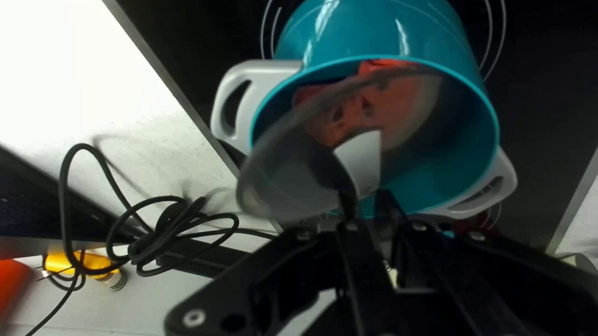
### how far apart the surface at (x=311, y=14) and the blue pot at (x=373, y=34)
4.3 cm

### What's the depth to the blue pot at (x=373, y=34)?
12.5 cm

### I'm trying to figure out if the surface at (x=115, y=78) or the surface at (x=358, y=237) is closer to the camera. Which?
the surface at (x=358, y=237)

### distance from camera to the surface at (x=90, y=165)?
35.5 cm

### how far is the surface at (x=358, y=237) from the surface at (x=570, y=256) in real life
39.7 cm

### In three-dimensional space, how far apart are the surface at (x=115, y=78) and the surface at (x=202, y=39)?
8.6 cm

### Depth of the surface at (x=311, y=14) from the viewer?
15.5 cm

